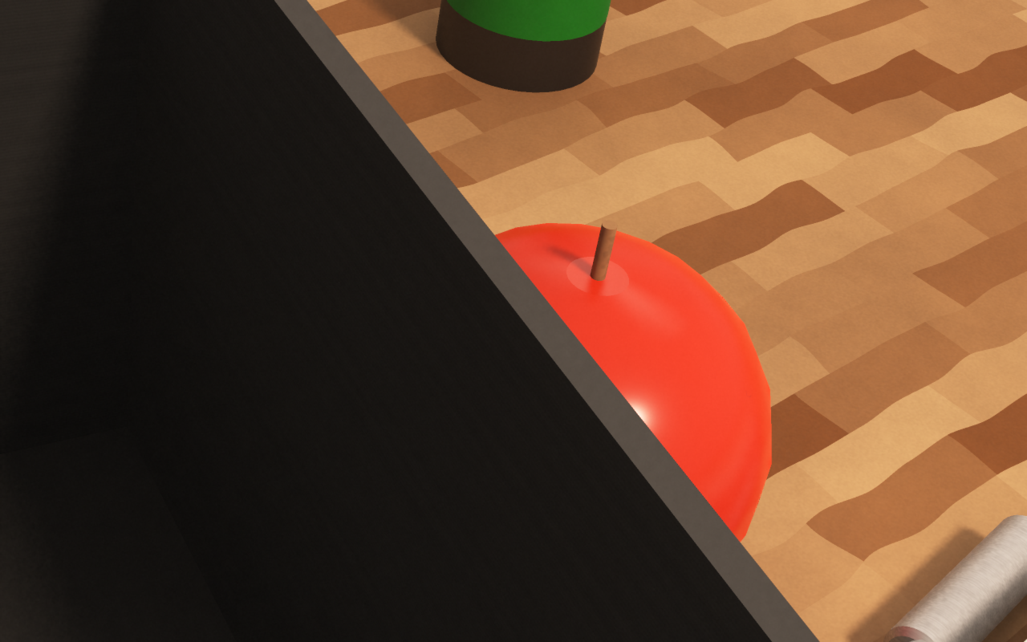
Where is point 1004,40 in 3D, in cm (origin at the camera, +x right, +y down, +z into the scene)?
(14.1, -8.1, 52.4)

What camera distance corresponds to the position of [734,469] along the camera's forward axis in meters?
0.288

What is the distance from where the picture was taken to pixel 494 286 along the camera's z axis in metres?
0.195

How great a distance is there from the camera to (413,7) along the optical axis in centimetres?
48.5

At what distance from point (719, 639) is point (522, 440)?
0.037 m

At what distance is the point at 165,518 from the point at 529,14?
7.02 inches

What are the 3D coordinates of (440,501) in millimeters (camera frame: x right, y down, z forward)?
(-9, 22, 218)

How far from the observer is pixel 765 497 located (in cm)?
35.5

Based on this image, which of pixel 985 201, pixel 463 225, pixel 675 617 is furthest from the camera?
pixel 985 201

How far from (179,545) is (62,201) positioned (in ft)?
0.207

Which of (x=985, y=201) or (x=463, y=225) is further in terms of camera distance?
(x=985, y=201)

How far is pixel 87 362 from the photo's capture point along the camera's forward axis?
324mm

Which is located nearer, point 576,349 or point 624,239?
point 576,349

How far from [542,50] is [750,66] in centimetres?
6.7

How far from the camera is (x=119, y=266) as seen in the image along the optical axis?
1.029 ft

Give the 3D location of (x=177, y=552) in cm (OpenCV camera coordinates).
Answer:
(-5.8, 4.0, 31.6)

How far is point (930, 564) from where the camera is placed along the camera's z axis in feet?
1.139

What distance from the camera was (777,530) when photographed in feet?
1.142

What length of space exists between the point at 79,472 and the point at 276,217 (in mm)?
100

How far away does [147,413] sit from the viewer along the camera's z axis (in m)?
0.324

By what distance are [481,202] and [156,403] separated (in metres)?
0.122

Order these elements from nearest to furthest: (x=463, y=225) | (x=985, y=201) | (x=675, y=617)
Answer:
(x=675, y=617) → (x=463, y=225) → (x=985, y=201)
